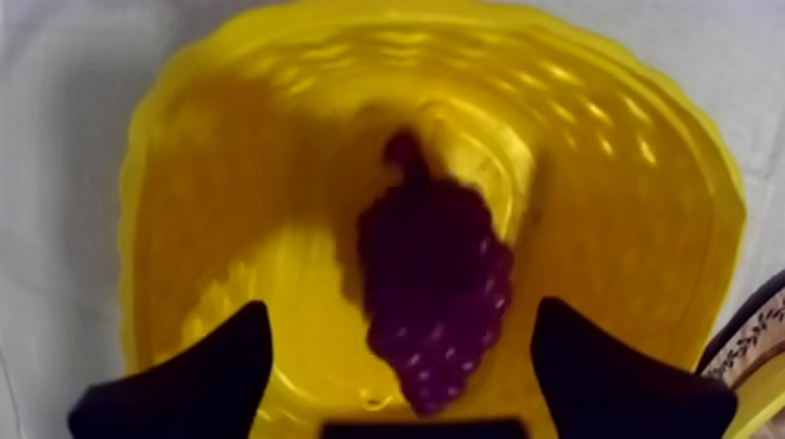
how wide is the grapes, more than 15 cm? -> no
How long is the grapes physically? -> approximately 11.9 cm
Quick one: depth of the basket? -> approximately 16.5 cm
